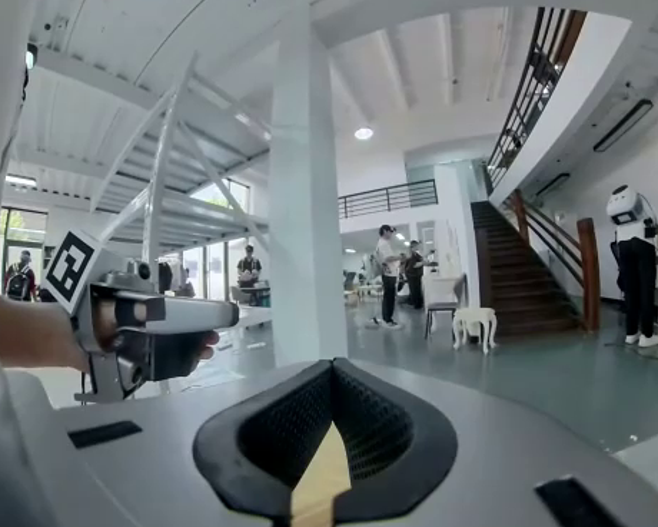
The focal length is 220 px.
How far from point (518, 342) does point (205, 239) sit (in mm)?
3060

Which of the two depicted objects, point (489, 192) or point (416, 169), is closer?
point (489, 192)

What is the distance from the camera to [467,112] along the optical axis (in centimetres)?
460.7

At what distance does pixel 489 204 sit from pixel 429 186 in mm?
1684

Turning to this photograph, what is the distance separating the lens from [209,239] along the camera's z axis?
129.3 cm

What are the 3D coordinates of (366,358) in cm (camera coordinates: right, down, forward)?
(39.6, 102.4, 220.1)

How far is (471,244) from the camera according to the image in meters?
2.17

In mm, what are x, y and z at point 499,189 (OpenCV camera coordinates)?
(3964, -1682, 3998)

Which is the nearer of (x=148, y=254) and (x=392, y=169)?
(x=148, y=254)

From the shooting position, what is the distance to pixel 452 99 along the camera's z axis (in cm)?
462.7

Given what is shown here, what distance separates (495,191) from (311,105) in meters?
5.47

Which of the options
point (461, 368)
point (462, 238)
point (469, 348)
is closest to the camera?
point (461, 368)

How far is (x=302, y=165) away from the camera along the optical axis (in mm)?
832

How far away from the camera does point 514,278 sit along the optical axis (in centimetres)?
256.4

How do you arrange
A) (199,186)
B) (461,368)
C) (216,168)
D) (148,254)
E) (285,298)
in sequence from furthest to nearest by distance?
(461,368)
(199,186)
(216,168)
(285,298)
(148,254)

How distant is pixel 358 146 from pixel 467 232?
508.4cm

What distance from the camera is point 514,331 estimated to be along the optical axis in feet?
6.54

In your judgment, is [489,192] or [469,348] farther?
[489,192]

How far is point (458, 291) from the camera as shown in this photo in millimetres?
2444

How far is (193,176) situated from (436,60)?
5.97 metres

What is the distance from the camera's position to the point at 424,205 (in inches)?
206.01

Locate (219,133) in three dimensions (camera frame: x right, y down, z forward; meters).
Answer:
(-0.554, -0.635, 0.913)

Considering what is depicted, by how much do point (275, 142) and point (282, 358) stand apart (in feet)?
3.14
